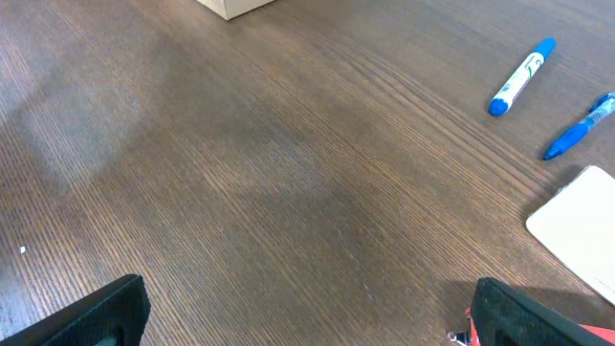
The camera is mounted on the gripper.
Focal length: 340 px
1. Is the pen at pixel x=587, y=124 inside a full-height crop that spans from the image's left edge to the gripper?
no
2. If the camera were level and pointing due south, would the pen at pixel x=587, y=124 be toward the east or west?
west
